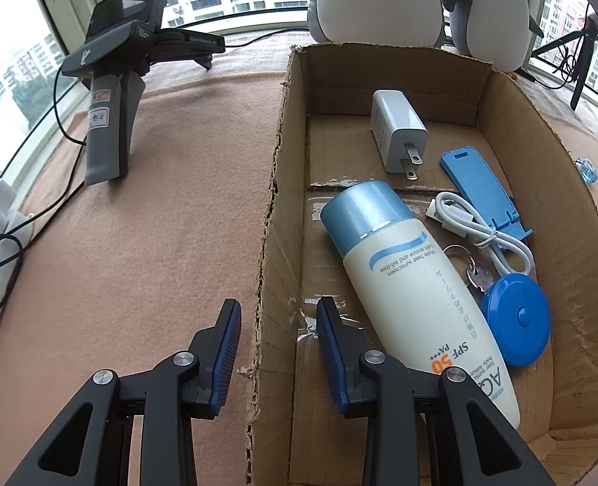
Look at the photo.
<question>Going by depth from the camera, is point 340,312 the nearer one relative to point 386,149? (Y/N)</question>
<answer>Y</answer>
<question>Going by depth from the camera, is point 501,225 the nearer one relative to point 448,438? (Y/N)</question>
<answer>N</answer>
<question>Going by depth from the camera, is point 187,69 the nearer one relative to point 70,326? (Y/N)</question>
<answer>N</answer>
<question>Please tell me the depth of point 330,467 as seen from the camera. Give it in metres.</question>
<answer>0.097 metres</answer>
